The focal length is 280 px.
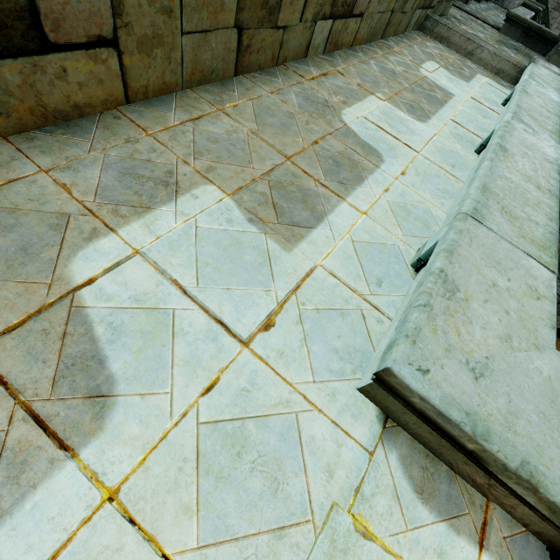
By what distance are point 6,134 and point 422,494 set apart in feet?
12.3

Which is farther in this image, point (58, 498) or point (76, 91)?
point (76, 91)

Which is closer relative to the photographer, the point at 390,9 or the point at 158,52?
the point at 158,52

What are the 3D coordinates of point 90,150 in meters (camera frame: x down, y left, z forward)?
(-1.05, 1.55, 2.29)

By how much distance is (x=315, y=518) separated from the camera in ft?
4.57

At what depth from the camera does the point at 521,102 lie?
4.47 m

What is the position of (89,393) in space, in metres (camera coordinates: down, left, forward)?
(0.58, 0.97, 1.42)

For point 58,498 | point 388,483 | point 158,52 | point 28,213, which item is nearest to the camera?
point 58,498

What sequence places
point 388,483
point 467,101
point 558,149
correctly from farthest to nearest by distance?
point 467,101, point 558,149, point 388,483

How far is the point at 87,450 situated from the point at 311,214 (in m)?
2.26

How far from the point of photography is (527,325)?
168cm

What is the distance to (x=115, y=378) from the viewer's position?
1.49 m

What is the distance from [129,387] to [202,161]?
1.98 meters

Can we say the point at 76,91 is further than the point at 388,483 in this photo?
Yes

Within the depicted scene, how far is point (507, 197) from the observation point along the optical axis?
99.6 inches

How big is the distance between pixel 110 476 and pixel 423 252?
258 cm

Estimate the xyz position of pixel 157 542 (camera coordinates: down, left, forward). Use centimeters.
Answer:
(112, 53, 120)

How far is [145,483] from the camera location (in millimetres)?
1291

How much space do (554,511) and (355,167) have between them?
10.1 feet

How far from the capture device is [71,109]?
2361 mm

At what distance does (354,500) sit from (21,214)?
2.64 metres

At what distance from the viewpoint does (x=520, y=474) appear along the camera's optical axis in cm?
121

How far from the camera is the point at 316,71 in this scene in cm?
439
